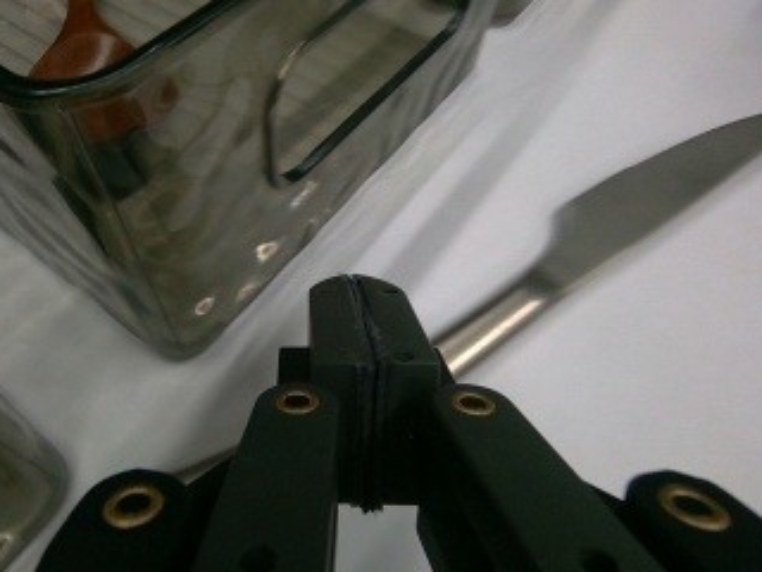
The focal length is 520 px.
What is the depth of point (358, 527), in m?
0.102
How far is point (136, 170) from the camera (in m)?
0.075
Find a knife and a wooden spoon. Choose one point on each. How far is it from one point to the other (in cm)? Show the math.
Knife: pixel (639, 199), depth ≈ 14.7 cm
Wooden spoon: pixel (86, 48), depth ≈ 16.3 cm
Offset in the image plane ≈ 17.3 cm
Depth offset = 16.3 − 14.7 = 1.6 cm
Distance = √(offset in the image plane² + depth offset²) = √(17.3² + 1.6²) = 17.4 cm
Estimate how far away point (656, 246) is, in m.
0.143
